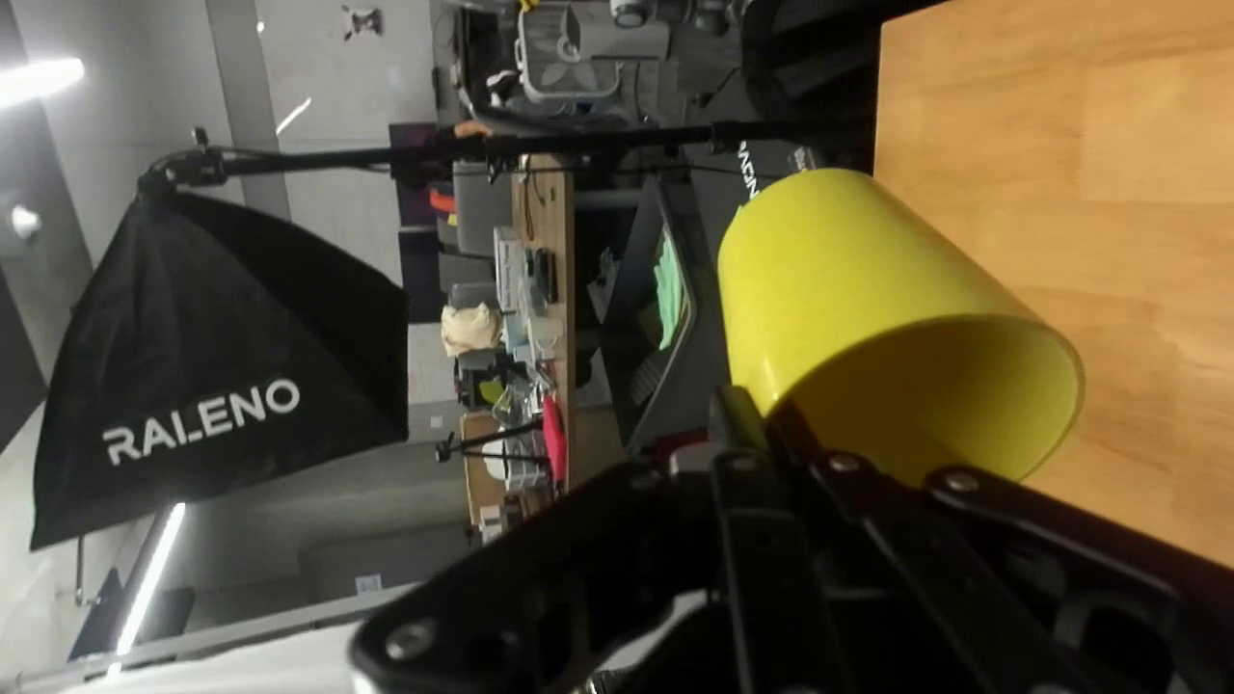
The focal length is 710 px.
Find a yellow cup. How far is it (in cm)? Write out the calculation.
Location: (991, 374)
Edge pixels: (731, 225), (1029, 472)
Apparent size = √((1029 − 731)² + (472 − 225)²) = 387 px
Actual size ≈ 9.9 cm
Distance = focal length × actual size ÷ apparent size = 710 × 9.9 ÷ 387 = 18.2 cm
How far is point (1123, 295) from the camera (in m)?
0.43
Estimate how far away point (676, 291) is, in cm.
208.2
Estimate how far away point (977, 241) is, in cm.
53.5
